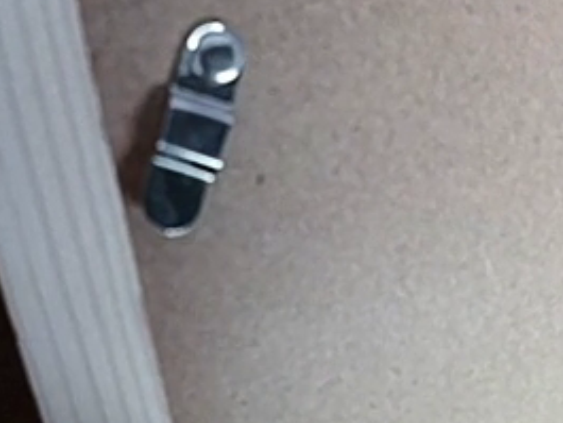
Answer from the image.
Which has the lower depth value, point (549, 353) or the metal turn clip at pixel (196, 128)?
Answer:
metal turn clip at pixel (196, 128)
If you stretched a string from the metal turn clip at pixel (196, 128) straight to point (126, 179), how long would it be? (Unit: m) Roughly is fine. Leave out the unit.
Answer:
0.01
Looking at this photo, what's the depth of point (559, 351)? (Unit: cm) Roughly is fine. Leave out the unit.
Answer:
12
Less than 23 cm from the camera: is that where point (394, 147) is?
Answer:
yes
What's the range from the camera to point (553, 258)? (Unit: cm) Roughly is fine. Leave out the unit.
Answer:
11
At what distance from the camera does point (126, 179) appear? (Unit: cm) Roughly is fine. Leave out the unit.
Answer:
8
